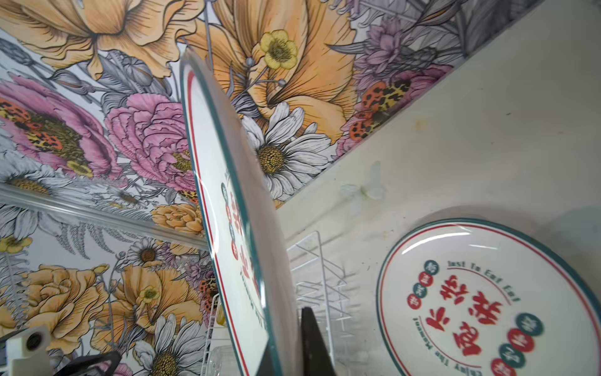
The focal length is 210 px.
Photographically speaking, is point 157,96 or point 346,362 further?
point 157,96

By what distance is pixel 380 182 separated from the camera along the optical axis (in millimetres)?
405

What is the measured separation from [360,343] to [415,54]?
461 millimetres

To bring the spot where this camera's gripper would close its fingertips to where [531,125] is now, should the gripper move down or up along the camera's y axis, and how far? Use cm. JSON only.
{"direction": "up", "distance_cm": 13.4}

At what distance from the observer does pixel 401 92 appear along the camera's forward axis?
41.9cm

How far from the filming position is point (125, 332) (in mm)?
738

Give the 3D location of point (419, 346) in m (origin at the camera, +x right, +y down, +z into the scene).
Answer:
(0.157, 0.173, 0.264)

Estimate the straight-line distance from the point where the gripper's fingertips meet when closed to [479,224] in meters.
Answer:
0.26

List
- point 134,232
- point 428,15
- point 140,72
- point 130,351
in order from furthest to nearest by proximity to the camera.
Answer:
1. point 134,232
2. point 130,351
3. point 140,72
4. point 428,15

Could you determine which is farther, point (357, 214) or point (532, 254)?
point (357, 214)

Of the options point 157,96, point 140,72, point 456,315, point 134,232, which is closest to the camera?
point 456,315

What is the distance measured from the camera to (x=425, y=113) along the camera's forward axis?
372mm

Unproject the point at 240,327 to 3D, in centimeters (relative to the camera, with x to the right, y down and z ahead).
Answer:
(-4.5, 10.1, 17.8)

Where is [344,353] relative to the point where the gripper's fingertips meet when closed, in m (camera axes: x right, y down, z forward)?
(0.085, 0.191, 0.256)

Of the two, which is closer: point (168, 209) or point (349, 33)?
point (349, 33)

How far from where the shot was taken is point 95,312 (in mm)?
715

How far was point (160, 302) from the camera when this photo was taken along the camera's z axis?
2.719ft

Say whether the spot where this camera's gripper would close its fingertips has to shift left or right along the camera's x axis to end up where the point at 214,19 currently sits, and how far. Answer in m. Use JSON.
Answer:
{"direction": "left", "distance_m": 0.124}

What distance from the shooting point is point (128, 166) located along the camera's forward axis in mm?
609

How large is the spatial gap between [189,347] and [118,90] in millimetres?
851

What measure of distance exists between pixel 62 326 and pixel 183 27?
90.2 centimetres

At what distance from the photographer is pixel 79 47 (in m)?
0.37

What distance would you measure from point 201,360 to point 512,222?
1.03 meters

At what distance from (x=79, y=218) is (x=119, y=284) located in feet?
0.91

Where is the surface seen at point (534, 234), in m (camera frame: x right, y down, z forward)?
(0.254, 0.034, 0.222)

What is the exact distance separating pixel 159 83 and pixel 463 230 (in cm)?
55.5

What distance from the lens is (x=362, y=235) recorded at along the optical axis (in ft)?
1.30
